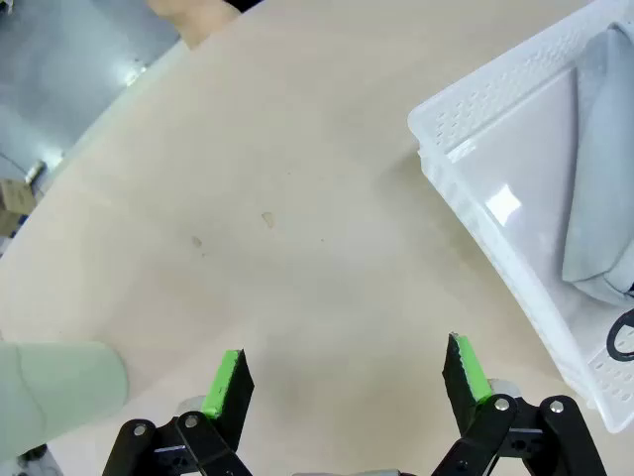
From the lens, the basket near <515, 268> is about 172mm away.
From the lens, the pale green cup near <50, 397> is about 174mm away.
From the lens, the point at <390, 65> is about 262mm away.
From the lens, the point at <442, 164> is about 176mm away.
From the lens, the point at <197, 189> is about 278mm away.
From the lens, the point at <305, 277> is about 253mm away.
